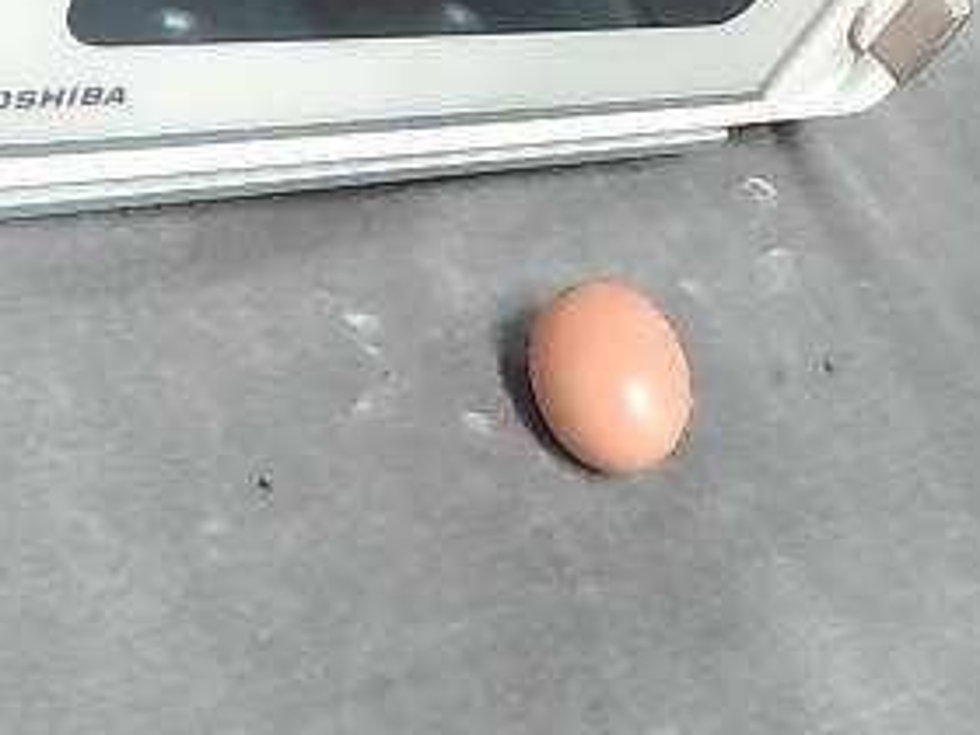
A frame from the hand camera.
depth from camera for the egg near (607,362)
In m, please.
About 0.452 meters.
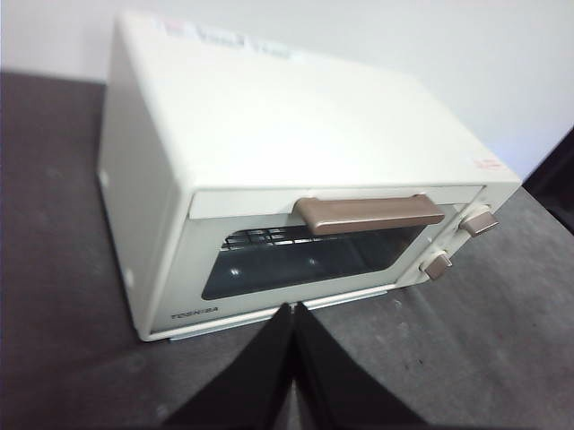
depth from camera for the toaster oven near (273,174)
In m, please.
About 0.263 meters.
